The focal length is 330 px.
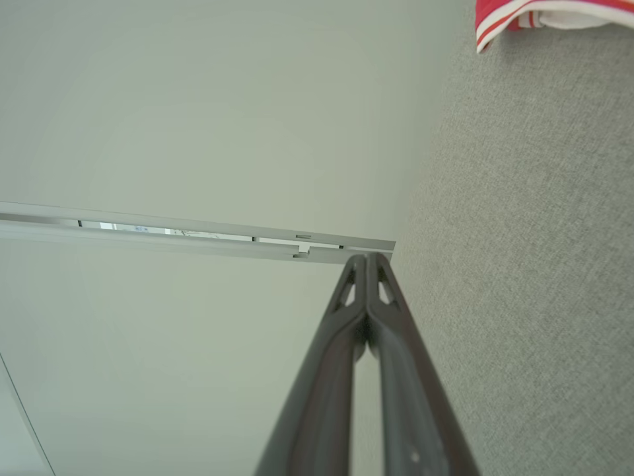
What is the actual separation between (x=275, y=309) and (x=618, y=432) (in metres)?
0.796

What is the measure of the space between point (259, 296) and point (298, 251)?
16.5cm

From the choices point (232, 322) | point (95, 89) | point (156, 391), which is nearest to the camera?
point (95, 89)

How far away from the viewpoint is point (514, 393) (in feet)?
0.598

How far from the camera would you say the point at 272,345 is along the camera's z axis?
936 millimetres

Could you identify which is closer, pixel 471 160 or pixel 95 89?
pixel 471 160

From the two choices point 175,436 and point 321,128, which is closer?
point 321,128

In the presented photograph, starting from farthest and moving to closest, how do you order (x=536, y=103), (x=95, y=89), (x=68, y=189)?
(x=68, y=189) > (x=95, y=89) > (x=536, y=103)

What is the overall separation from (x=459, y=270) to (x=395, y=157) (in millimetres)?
462

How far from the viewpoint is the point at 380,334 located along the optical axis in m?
0.076

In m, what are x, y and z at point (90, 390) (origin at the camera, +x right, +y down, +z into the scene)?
(-0.655, 0.442, 1.006)

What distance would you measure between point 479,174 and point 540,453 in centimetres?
19.4

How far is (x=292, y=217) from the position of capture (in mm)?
756

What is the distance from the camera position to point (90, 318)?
2.872 ft

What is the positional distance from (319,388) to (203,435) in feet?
4.242

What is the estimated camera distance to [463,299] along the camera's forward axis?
0.251 m

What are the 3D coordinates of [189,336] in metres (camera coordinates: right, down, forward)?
(-0.337, 0.263, 0.913)

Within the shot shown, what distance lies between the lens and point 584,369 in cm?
14.0

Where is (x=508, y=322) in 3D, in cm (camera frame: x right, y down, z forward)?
(12.2, 5.4, 19.6)

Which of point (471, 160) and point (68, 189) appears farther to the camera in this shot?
point (68, 189)

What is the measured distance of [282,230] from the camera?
772 millimetres

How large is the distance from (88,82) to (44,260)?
1.378 ft

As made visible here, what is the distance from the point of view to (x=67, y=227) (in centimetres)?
75.4
